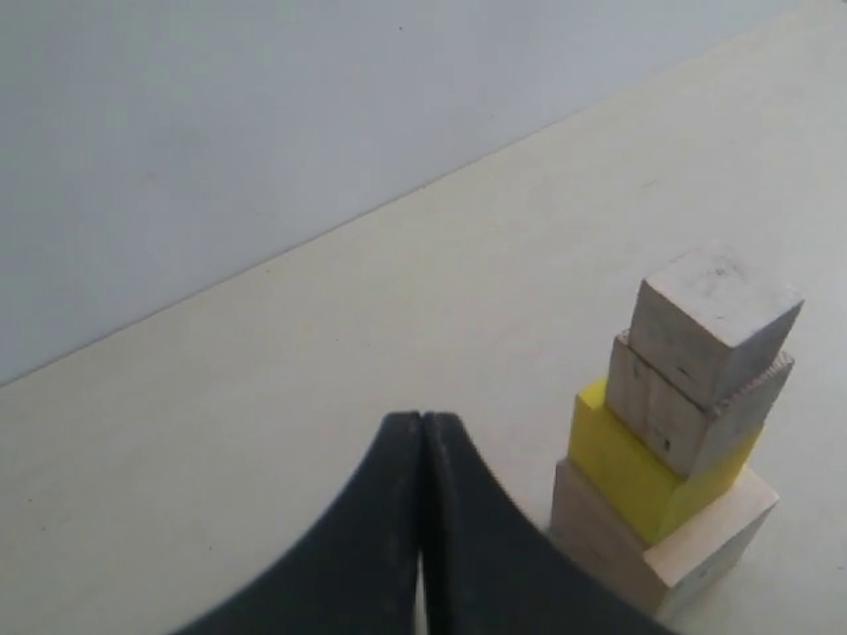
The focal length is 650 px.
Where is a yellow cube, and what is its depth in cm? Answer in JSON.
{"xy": [654, 499], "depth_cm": 29.8}
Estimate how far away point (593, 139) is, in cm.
71.0
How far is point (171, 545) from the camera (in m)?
0.43
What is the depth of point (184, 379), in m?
0.53
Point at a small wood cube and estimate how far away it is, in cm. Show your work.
Position in the image: (712, 323)
Edges: (643, 280), (771, 363)
Span in pixels = sqrt((771 - 643)**2 + (363 - 280)**2) = 153 px
Real span ~ 5.8 cm
Depth = focal length * real span / span in pixels = 650 * 5.8 / 153 = 24.6 cm
